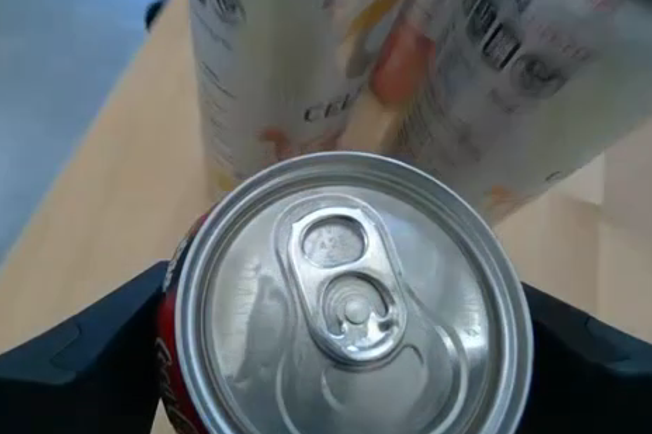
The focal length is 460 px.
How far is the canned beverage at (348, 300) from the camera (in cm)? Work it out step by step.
Real size ≈ 5.9 cm
Edges: (165, 298), (525, 302)
Size in pixels = sqrt((525 - 165)^2 + (302 - 298)^2) = 360 px
Distance = focal length * real size / size in pixels = 460 * 5.9 / 360 = 7.5 cm
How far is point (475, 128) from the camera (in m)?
0.12
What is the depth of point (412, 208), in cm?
8.3
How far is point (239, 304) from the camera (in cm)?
7.3
